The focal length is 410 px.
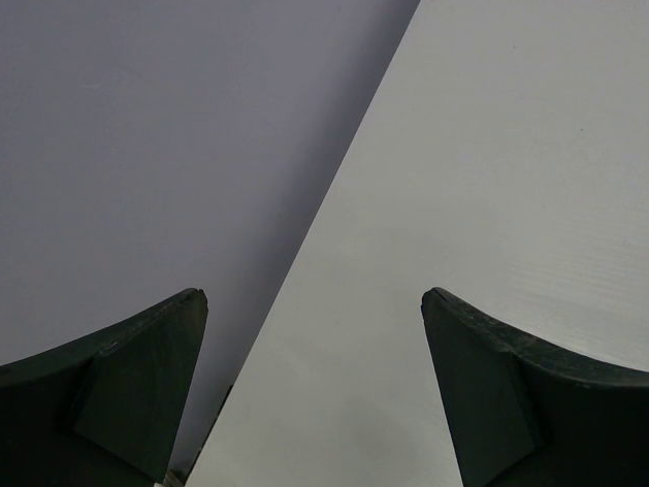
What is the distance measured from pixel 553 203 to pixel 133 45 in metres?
0.285

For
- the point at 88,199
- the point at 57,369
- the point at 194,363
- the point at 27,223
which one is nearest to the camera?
the point at 57,369

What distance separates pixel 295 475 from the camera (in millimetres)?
270

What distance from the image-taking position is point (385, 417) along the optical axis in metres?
0.255

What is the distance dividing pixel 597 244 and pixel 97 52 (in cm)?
31.8

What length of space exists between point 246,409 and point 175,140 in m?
0.210

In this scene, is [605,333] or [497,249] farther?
[497,249]

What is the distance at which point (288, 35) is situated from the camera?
0.344 meters

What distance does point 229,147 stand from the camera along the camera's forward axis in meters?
0.327

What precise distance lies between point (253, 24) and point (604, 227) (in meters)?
0.286

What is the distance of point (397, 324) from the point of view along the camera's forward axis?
276mm

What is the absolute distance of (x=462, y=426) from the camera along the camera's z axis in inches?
4.35

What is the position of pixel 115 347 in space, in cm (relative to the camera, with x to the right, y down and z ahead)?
(-4.5, 2.2, 8.7)

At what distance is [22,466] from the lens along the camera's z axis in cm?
6.2

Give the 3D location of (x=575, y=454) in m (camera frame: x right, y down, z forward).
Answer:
(0.040, 0.034, 0.063)

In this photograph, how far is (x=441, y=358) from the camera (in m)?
0.130

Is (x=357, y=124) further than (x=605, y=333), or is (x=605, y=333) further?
(x=357, y=124)

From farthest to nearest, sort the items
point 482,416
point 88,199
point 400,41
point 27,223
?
point 400,41, point 88,199, point 27,223, point 482,416

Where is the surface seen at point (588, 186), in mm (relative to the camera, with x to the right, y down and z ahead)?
(164, -36, 247)

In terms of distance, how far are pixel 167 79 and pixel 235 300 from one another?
0.610 feet

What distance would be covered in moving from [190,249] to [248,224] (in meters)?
0.058

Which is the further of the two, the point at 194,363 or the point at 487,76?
the point at 487,76

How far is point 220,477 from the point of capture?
0.984 feet
